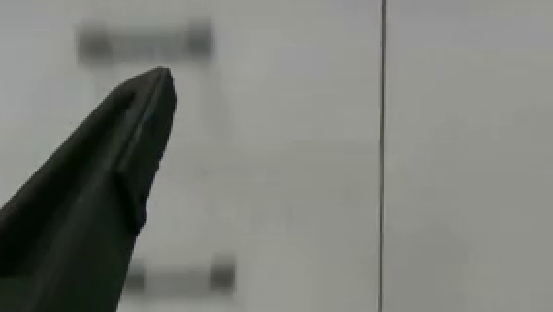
1. Find out if the spot at (72, 105) is farther than 30 centimetres from the camera
Answer yes or no.
yes
2. Identify the one closer to the camera: the spot at (132, 31) or the spot at (154, 254).
the spot at (132, 31)
3. How far does the spot at (501, 202) lie from the point of view of this shot?
57.5 centimetres
4. Does the spot at (326, 115) sit beyond the 100 centimetres mark from the camera? Answer yes or no.
no
5. I need to know: is the spot at (243, 154) over 30 centimetres from the camera? Answer yes or no.
yes
6. From this vantage point, how far off is the spot at (354, 66)?
52.0 centimetres
7. Report the point-to-point distance between the spot at (501, 202) and the spot at (354, 66).
19.6 centimetres
